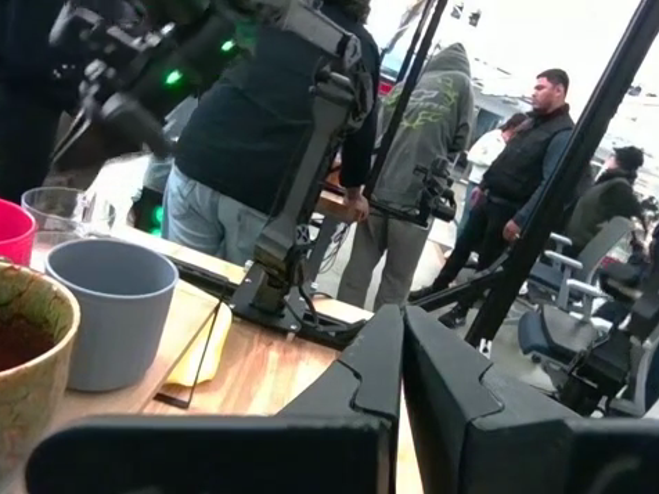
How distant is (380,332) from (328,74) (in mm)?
455

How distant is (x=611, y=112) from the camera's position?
611 mm

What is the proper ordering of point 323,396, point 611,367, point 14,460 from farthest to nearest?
point 611,367 → point 14,460 → point 323,396

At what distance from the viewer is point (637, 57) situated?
0.581 meters

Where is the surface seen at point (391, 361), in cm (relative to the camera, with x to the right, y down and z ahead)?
(1.0, 1.9, 7.3)

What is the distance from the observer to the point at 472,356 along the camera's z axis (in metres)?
0.074

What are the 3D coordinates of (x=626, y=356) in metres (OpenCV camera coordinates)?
(0.533, 0.197, 0.756)

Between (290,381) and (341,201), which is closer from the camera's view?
(290,381)

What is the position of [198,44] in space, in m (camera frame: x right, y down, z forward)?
(-0.105, -0.164, 0.373)

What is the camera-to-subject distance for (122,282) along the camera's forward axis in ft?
1.233

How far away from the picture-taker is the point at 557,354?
2.039 m

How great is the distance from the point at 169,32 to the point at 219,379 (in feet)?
1.452

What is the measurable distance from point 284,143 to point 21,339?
0.821 meters

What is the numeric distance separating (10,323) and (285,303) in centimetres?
54.2

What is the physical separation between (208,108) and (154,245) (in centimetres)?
36.6

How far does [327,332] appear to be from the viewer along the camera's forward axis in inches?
31.16

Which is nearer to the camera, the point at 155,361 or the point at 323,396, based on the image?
the point at 323,396

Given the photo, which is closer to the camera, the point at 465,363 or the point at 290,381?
the point at 465,363

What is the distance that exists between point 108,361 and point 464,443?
1.083 feet

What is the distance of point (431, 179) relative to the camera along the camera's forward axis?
65.93 inches

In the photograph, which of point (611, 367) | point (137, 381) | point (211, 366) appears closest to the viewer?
point (137, 381)

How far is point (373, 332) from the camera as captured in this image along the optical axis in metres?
0.087

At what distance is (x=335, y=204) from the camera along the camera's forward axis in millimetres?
1502
